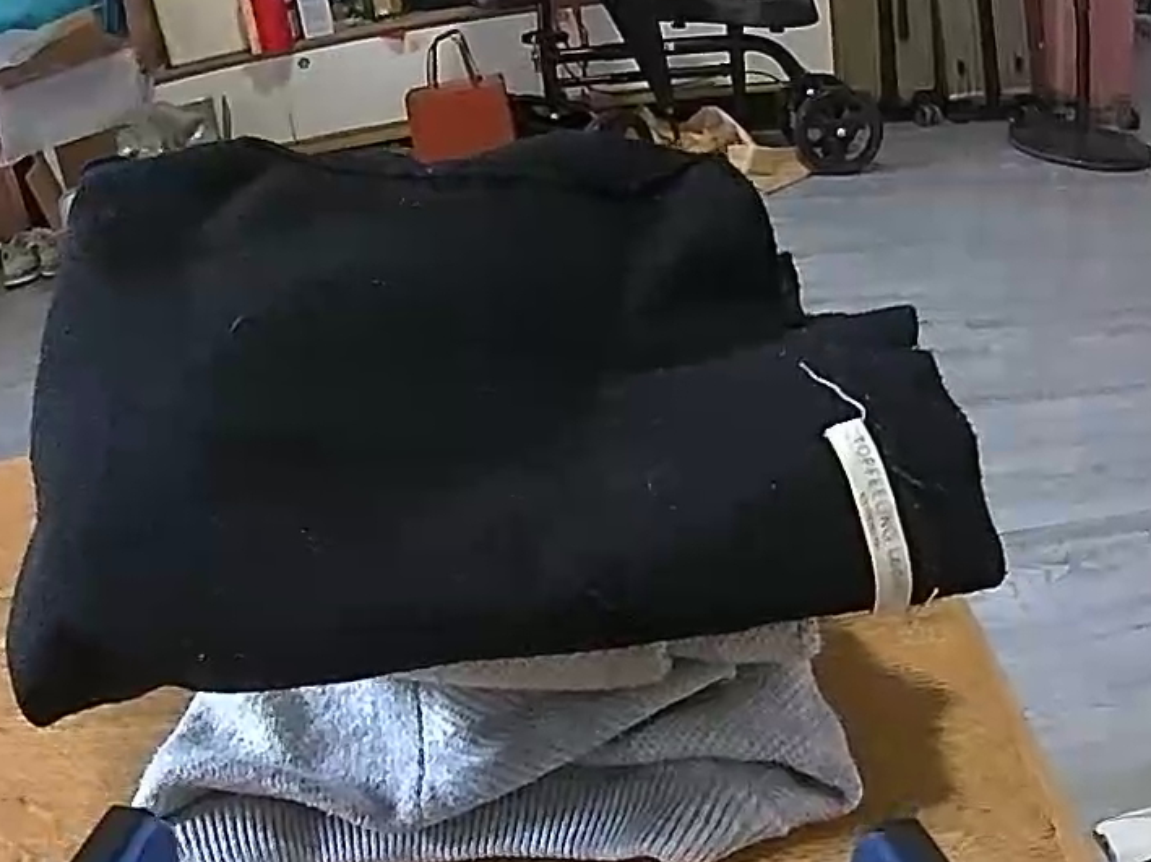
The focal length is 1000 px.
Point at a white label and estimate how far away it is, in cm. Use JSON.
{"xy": [851, 442], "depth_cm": 25.0}
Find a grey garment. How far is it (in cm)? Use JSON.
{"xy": [698, 749], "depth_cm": 30.0}
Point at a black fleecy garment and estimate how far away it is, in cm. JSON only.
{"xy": [364, 413], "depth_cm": 28.0}
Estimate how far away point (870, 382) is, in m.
0.26
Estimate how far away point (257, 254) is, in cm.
31.5
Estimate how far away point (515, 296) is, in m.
0.30
